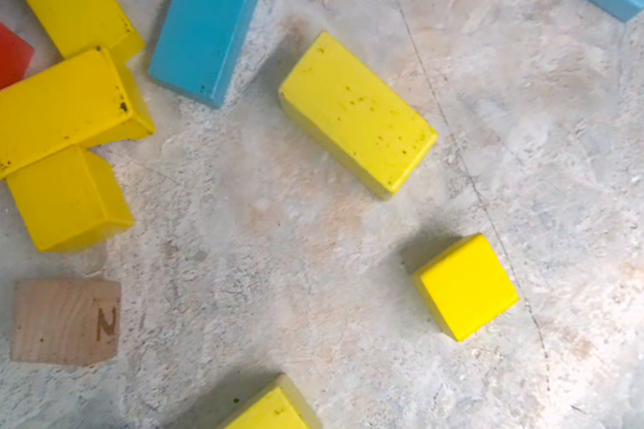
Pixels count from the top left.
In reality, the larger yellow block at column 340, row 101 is 3.2 centimetres wide.
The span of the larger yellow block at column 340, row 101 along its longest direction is 5.8 centimetres.
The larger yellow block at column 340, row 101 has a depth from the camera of 21.0 centimetres.
